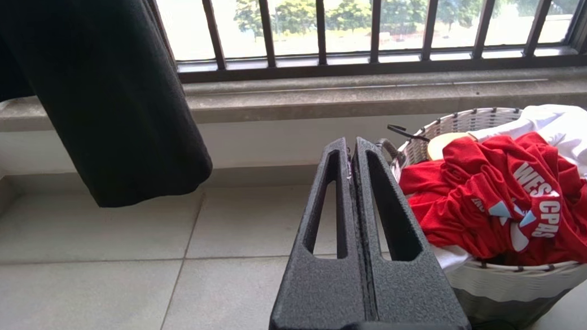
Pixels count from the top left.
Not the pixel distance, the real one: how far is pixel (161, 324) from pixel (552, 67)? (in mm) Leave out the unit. 1087
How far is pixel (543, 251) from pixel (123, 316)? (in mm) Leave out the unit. 818
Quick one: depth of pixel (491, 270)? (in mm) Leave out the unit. 458
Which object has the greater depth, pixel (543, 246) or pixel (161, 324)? pixel (161, 324)
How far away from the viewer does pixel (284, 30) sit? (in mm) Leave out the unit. 898
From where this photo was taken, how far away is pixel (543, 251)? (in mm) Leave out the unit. 453
